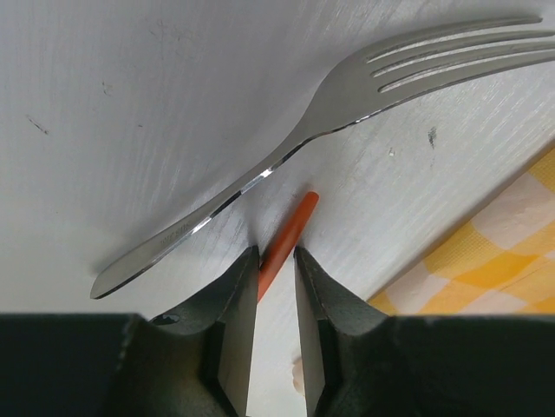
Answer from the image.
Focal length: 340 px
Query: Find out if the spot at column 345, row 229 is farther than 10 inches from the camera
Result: no
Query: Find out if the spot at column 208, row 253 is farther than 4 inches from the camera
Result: yes
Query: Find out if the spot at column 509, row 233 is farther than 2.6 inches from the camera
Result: yes
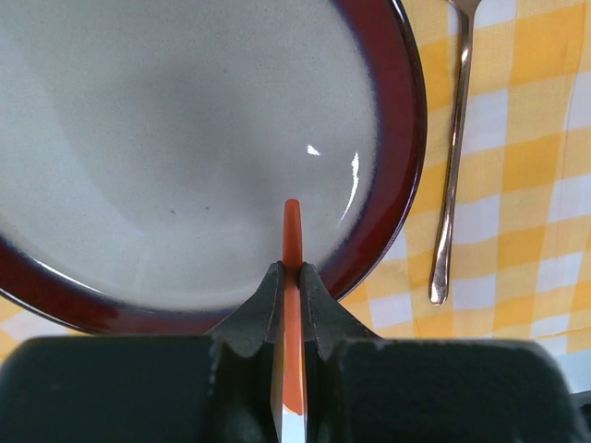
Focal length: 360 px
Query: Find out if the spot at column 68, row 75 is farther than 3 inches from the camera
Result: yes
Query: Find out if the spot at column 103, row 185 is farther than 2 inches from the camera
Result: yes
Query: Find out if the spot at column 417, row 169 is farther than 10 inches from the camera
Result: no
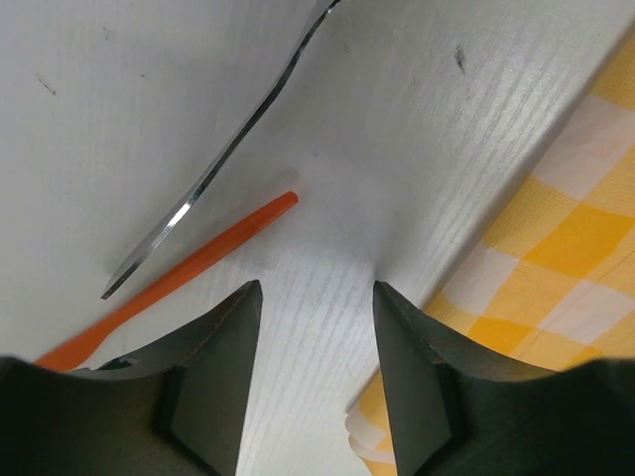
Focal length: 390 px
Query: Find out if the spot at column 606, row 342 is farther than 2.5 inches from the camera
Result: yes
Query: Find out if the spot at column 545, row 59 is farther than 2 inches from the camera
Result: yes
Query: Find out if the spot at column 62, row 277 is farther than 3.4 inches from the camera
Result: yes
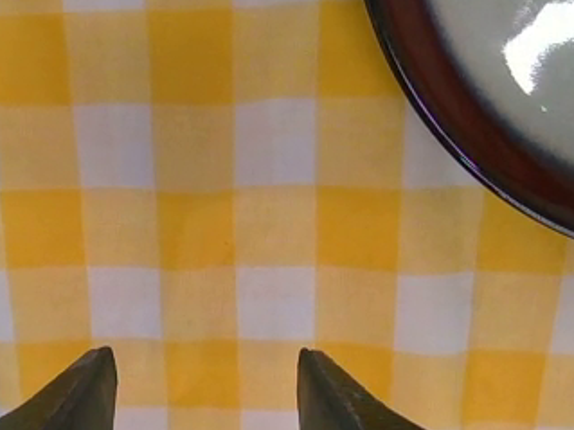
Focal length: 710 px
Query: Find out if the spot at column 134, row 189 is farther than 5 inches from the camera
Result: yes
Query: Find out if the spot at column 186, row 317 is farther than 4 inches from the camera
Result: yes
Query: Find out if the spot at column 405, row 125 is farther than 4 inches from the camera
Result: yes
